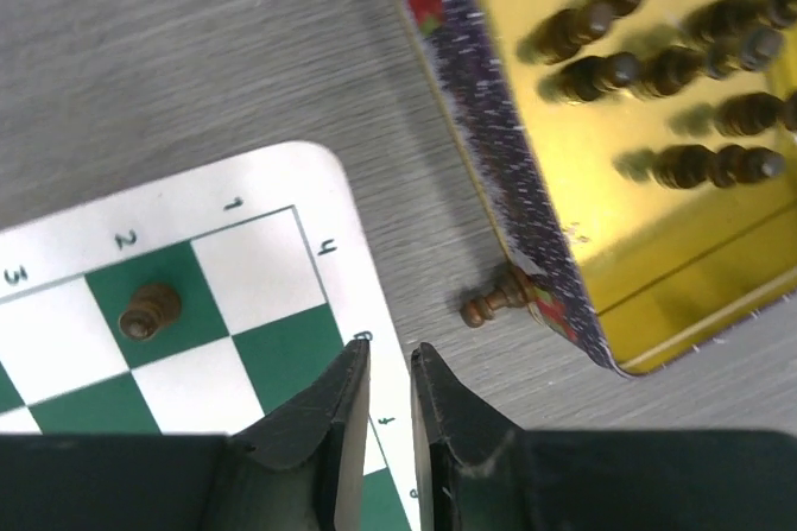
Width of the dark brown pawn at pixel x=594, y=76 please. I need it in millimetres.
13 millimetres
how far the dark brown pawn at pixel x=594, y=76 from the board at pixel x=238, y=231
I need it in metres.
0.129 metres
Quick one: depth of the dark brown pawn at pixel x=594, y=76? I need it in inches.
6.6 inches
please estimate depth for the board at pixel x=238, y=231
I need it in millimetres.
177 millimetres
